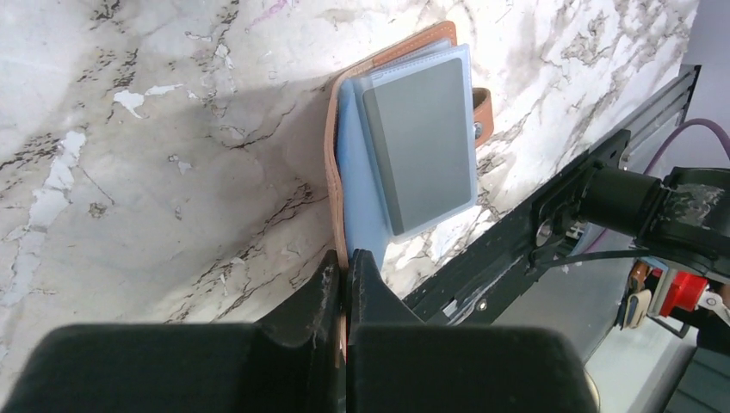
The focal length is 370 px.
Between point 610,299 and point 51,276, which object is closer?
point 51,276

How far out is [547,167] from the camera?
341mm

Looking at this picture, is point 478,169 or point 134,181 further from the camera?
point 478,169

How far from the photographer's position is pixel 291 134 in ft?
0.529

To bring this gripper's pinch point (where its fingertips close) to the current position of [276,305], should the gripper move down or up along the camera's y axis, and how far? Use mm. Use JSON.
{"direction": "down", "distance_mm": 29}

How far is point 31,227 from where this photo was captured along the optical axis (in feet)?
0.377

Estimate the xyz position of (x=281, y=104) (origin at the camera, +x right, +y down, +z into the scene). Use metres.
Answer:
(-0.036, -0.044, 0.154)

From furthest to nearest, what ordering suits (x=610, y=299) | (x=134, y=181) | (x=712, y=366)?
(x=712, y=366), (x=610, y=299), (x=134, y=181)

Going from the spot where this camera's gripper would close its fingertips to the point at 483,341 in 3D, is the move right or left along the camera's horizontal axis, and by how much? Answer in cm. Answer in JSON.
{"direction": "right", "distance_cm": 1.7}

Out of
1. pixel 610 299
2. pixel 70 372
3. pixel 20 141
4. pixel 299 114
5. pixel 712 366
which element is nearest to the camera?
pixel 70 372

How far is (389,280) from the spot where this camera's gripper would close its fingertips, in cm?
10.2

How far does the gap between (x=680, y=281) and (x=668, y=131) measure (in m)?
0.846

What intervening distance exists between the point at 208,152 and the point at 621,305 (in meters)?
0.923

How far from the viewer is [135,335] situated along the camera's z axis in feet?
0.109

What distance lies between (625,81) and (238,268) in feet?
1.406

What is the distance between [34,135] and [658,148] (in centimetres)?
69.5

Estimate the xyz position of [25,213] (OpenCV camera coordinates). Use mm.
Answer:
(-105, 1, 113)

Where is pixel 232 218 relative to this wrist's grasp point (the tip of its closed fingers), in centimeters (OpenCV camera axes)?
(-5.0, -1.5, 0.9)

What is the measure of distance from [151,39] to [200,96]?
22 millimetres

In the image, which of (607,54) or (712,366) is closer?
(607,54)

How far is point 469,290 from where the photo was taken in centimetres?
32.1

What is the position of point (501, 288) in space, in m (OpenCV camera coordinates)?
(0.128, 0.075, 0.358)

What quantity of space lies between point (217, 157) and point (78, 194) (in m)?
0.046

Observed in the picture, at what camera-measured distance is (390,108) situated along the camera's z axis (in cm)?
17.4

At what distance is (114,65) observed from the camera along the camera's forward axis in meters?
0.114

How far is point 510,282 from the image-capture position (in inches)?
14.50

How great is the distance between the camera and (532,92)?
277mm
